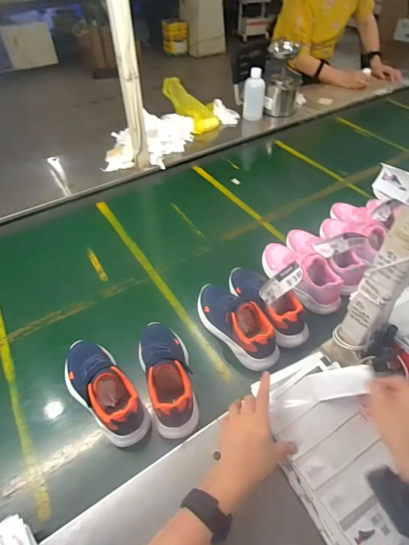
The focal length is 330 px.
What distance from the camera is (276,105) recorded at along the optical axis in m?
1.317

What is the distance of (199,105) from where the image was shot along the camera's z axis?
1234 millimetres

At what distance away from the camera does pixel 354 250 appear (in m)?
0.737

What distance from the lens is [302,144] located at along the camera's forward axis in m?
1.383

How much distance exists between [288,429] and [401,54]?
194.1cm

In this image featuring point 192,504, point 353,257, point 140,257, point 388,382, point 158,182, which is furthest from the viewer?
point 158,182

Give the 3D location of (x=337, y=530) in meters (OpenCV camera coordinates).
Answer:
(0.175, 0.339, 0.433)

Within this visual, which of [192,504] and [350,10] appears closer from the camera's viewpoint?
[192,504]

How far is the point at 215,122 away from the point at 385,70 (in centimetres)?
98.2

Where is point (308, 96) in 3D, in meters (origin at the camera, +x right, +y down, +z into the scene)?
(0.453, -0.772, 1.446)

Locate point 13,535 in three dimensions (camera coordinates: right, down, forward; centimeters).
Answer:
(-25.2, 34.6, 43.5)

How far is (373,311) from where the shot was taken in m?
0.485

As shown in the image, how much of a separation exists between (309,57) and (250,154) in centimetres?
51.6

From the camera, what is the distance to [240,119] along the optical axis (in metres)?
1.337

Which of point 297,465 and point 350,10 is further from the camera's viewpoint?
point 350,10

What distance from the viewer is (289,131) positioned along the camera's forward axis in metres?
1.373

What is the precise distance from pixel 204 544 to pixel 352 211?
78.6cm

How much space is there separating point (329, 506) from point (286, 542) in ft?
0.259

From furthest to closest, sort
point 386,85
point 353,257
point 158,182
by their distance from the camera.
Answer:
point 386,85
point 158,182
point 353,257

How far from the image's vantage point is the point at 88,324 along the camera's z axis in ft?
2.617

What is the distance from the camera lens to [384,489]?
1.415 feet

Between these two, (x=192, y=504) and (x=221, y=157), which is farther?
(x=221, y=157)

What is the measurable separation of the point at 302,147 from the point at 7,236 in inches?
45.25
